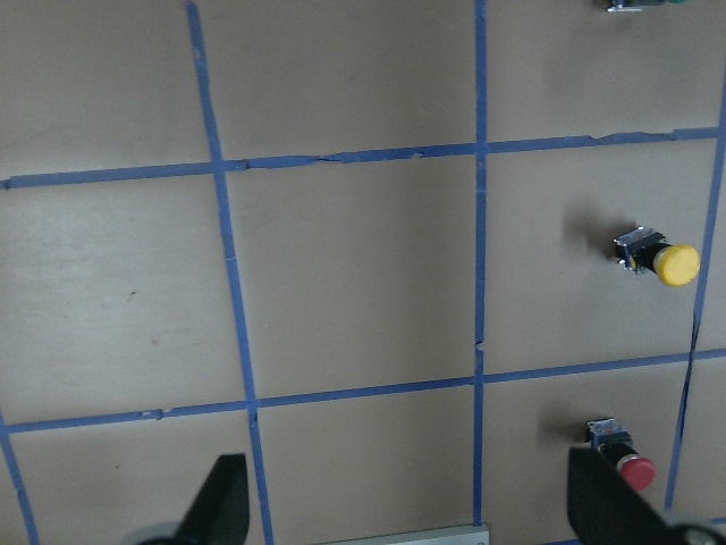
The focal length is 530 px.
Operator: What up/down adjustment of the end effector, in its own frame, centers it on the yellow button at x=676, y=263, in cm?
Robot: 3.2cm up
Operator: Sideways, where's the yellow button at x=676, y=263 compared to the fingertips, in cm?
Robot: 26.0cm right
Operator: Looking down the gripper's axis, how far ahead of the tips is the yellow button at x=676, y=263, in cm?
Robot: 30.8cm
